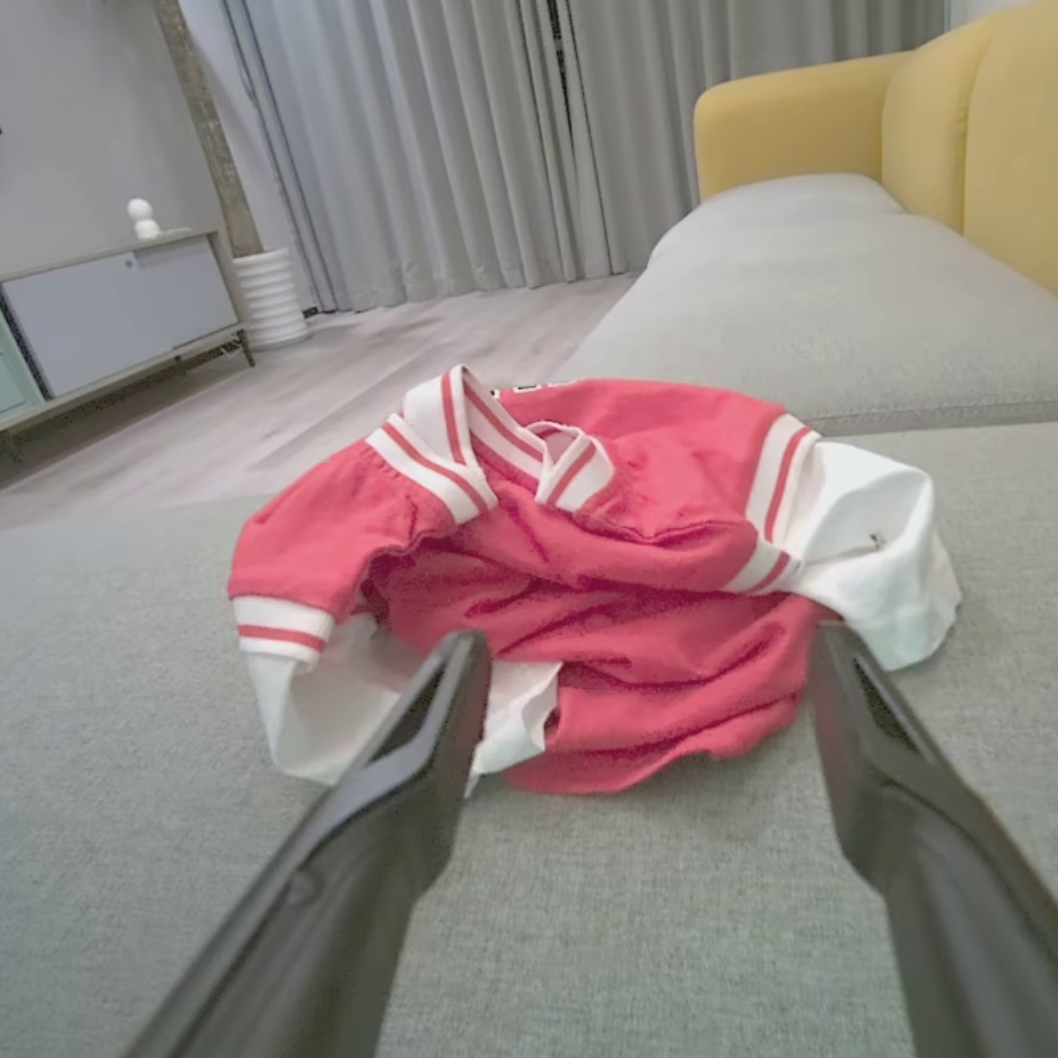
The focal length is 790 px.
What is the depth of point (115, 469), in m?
2.038
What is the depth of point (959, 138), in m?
1.427
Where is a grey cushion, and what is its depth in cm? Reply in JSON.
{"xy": [809, 300], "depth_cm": 80.4}
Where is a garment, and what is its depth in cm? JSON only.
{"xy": [626, 524], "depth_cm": 25.1}
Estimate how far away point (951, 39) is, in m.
1.606
